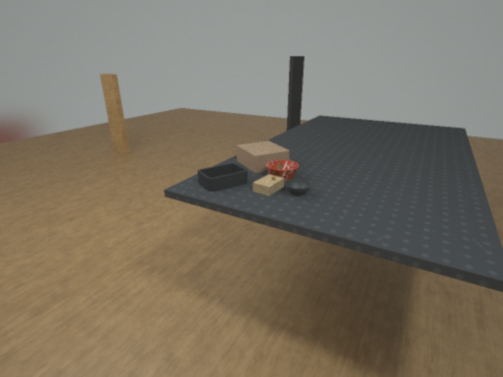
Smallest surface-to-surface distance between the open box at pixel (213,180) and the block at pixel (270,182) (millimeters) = 58
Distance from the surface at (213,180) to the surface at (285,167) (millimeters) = 314
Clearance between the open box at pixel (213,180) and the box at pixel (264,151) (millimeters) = 73
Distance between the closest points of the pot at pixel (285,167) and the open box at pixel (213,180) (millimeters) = 76
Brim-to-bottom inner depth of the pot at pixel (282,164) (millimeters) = 50
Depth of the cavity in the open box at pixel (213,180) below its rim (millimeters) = 40
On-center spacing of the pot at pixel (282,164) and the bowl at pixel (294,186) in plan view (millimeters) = 151
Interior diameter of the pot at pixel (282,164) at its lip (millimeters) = 113
